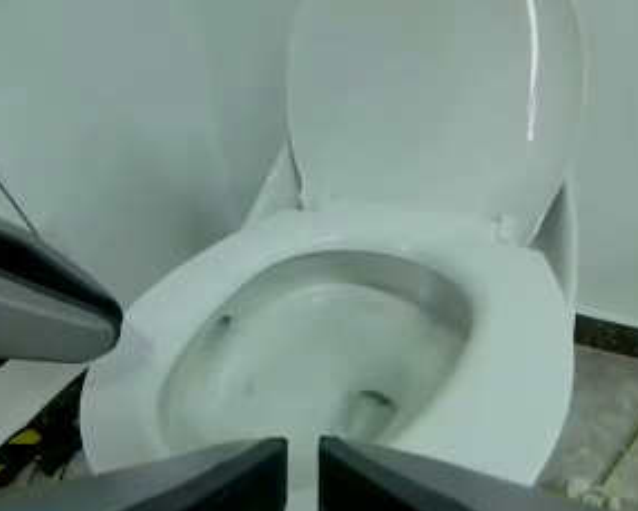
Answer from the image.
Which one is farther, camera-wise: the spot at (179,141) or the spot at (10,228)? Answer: Of the spot at (179,141) and the spot at (10,228), the camera is farther from the spot at (179,141).
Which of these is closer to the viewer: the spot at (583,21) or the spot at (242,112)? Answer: The nearer to the camera, of the spot at (583,21) and the spot at (242,112), is the spot at (583,21).
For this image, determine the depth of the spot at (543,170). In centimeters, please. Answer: Looking through the camera, the spot at (543,170) is about 33.8 centimetres away.
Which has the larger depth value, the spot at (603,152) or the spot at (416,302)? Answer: Of the spot at (603,152) and the spot at (416,302), the camera is farther from the spot at (603,152).
